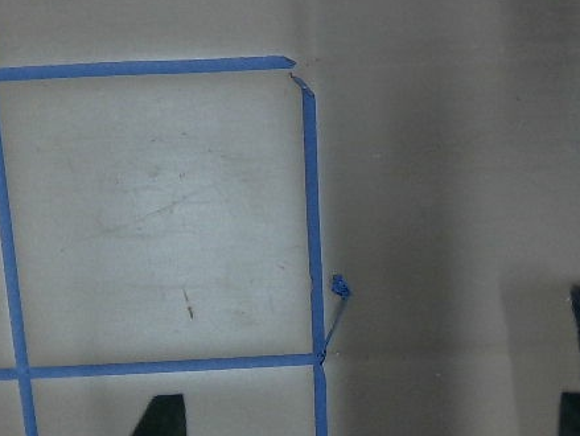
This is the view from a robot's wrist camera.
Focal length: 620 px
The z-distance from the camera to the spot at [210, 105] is 46cm.
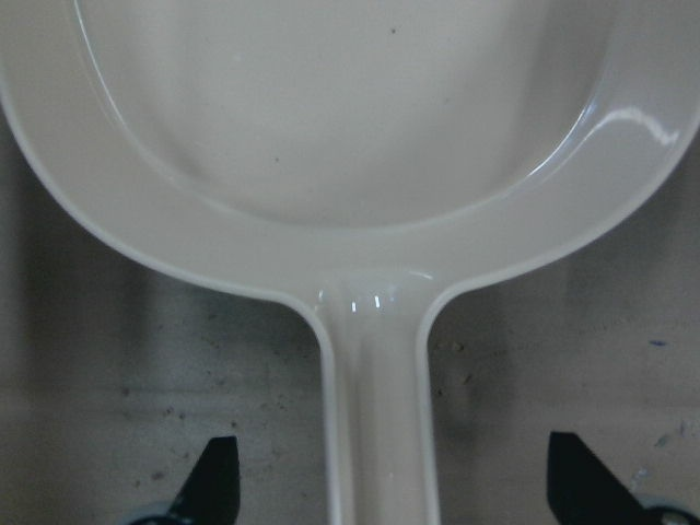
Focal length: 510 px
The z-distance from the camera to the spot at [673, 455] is 22cm.
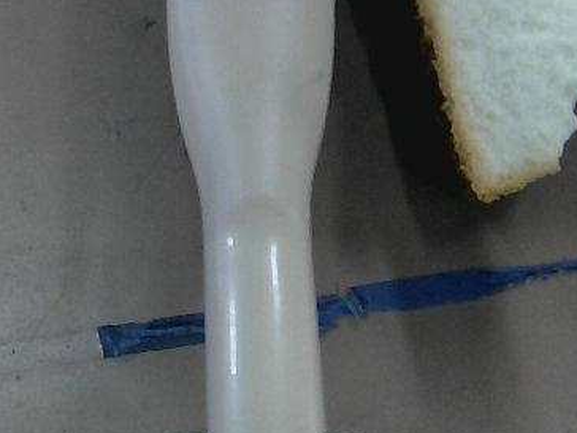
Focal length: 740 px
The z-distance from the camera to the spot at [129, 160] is 23cm.
